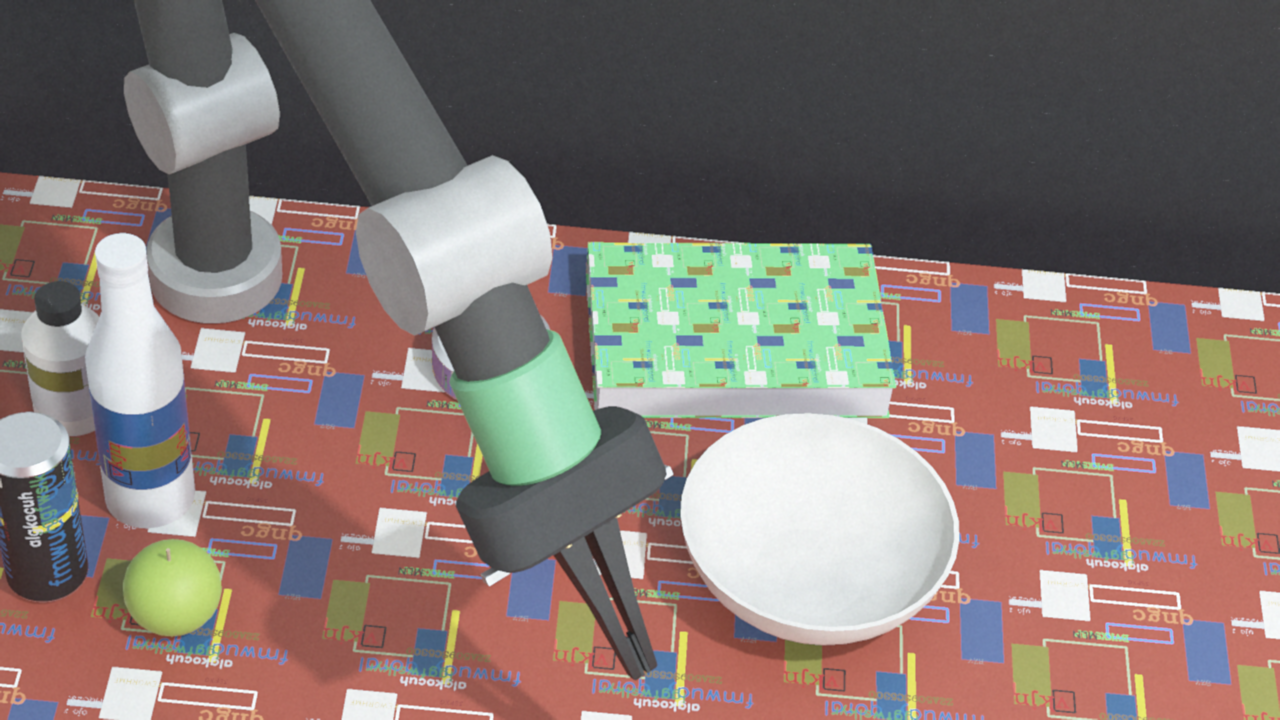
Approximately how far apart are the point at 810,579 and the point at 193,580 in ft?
1.338

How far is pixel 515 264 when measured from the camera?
1.315m

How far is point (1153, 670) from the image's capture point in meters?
1.614

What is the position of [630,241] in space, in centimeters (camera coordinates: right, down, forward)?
(-0.7, -9.0, 185.7)

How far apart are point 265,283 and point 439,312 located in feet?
1.614

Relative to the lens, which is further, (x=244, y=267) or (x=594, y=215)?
(x=594, y=215)

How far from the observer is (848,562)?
1.654 meters

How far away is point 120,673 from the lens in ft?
5.107

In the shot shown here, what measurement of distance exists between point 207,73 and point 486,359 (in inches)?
16.41

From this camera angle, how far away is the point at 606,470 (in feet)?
4.484

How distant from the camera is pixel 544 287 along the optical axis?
1.817 meters

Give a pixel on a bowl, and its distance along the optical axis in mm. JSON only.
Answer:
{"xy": [818, 527], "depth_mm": 1672}

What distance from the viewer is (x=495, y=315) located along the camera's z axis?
132.0 cm

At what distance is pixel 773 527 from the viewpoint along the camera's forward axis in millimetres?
1668

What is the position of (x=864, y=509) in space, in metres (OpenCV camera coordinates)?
(0.153, 0.102, 1.673)

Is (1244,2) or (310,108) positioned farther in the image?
(310,108)

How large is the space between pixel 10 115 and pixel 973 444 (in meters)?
0.885

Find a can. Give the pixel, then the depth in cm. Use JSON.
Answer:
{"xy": [39, 509], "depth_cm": 151.9}

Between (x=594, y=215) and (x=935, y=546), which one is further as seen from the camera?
(x=594, y=215)
